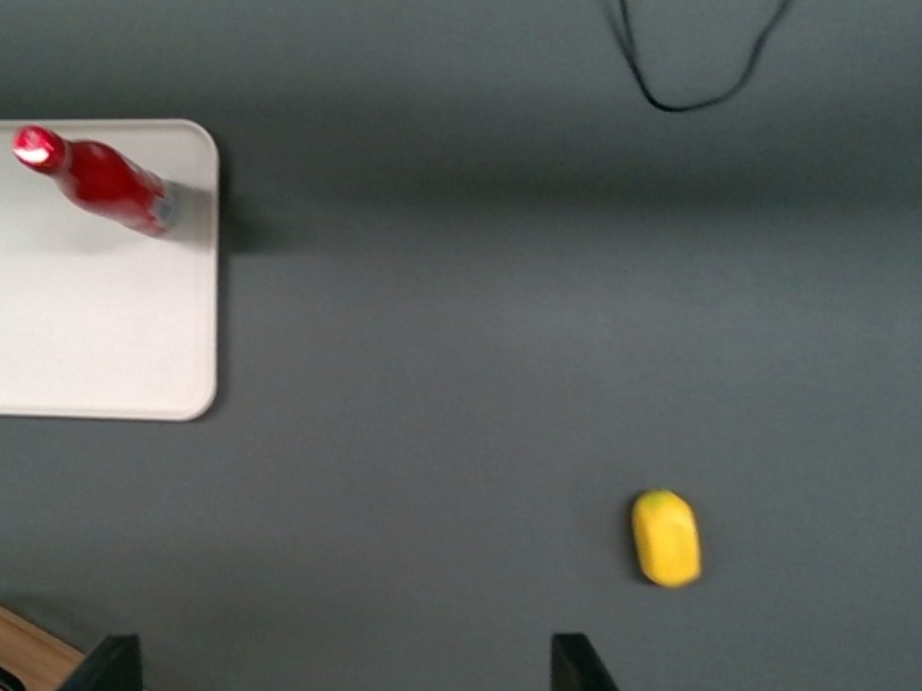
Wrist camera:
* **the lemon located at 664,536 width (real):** 5.3 centimeters
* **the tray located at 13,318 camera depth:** 64.9 centimeters
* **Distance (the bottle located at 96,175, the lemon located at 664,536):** 52.3 centimeters
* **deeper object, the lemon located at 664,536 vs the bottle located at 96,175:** The lemon
